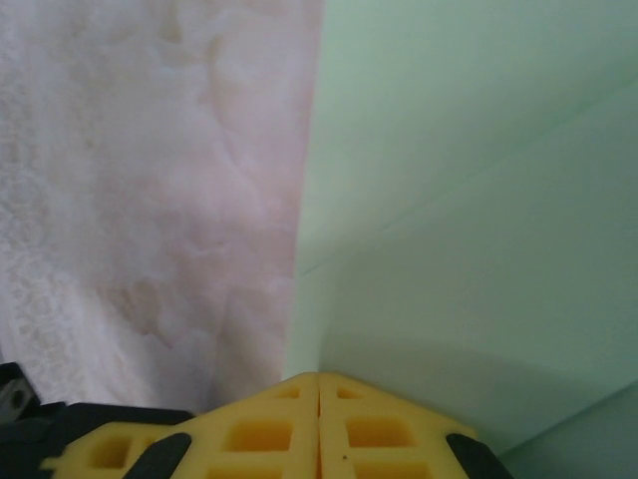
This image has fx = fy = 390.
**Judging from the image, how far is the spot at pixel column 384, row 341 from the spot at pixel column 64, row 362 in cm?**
Around 29.1 cm, point to point.

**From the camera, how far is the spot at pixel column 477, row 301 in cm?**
About 6.6 cm from the camera.

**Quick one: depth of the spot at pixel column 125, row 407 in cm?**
About 12.2 cm.

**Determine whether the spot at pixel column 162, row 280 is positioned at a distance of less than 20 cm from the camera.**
yes

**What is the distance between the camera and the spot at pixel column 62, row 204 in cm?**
It's about 21.2 cm away.

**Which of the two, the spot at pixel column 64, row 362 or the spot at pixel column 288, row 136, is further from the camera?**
The farther one is the spot at pixel column 64, row 362.

